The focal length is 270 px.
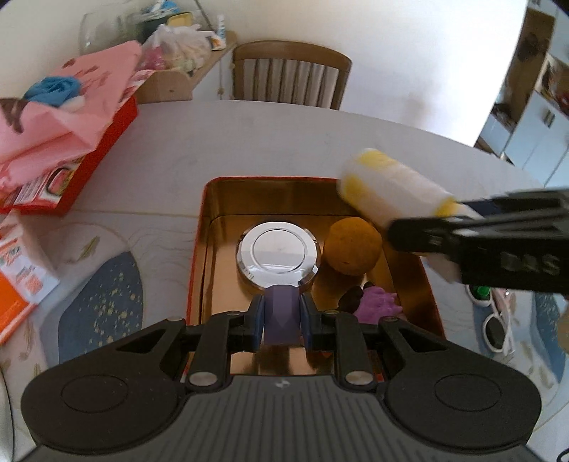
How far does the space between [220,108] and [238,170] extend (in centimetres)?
19.9

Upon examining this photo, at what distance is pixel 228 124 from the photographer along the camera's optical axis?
417mm

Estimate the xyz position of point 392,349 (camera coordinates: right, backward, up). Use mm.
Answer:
(35, -73, -35)

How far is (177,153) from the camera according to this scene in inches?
14.20

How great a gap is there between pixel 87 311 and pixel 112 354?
0.669 feet

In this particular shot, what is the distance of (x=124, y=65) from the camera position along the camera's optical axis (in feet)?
0.943

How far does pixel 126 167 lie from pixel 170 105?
20.9cm

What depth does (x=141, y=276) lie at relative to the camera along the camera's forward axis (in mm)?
236

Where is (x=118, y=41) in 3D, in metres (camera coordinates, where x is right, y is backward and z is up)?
(-0.414, -0.443, 0.500)

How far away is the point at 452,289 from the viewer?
0.257 meters

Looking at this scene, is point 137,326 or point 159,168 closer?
point 137,326

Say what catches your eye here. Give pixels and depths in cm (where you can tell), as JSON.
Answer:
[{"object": "wooden slat-back chair", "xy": [290, 76], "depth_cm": 92.8}, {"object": "pale oval table", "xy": [248, 141], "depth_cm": 38.8}, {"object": "orange-brown ball", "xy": [352, 246], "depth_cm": 21.6}, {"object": "orange-and-white packet", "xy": [17, 269]}, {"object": "small purple faceted block", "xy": [281, 316]}, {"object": "round shiny metal lid", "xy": [277, 253], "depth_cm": 23.0}]

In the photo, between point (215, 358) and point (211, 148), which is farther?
point (211, 148)

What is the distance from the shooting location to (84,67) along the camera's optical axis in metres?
0.295

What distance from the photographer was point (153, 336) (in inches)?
3.17

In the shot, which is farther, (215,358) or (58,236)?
(58,236)

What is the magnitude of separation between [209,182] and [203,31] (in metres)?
0.761

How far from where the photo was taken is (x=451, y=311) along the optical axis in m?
0.240
